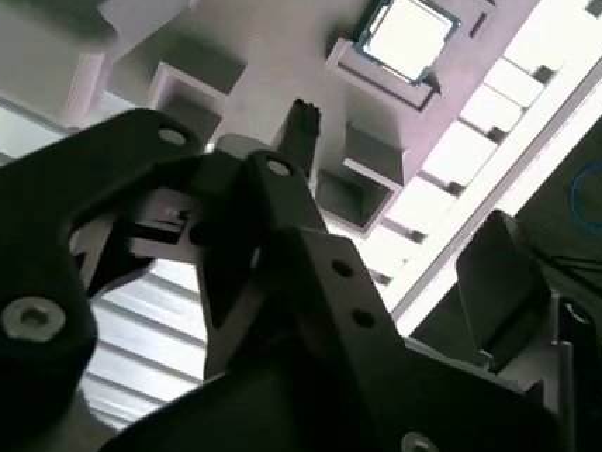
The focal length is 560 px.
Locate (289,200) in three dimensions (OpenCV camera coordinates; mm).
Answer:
(-2, -5, 107)

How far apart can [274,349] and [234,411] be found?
1.5 centimetres

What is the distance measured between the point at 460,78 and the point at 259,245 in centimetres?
21.3

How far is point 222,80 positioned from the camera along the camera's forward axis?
0.875ft

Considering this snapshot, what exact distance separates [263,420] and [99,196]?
0.04 meters

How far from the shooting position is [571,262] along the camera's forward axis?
1343mm

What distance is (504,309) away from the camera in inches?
5.25

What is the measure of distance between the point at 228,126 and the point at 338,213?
0.08 metres

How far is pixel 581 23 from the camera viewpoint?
10.24 inches

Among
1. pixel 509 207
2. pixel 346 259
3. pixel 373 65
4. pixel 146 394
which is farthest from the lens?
pixel 146 394

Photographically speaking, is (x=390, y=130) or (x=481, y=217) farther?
(x=481, y=217)

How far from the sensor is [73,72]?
15.0 cm

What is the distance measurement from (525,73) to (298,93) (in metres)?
0.12

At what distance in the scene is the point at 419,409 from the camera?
0.07 meters

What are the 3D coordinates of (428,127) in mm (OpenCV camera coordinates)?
(69, -53, 295)

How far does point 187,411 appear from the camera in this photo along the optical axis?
6.8 centimetres

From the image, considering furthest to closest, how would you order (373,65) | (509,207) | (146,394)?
(146,394) > (509,207) > (373,65)

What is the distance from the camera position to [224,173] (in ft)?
0.38

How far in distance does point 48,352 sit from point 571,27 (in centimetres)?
27.9

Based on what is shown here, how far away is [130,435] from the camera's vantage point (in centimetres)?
6.4

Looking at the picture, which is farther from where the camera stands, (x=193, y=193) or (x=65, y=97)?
(x=65, y=97)

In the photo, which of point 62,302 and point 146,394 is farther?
point 146,394

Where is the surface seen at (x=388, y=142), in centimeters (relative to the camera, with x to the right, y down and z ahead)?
(4.9, -4.6, 30.3)
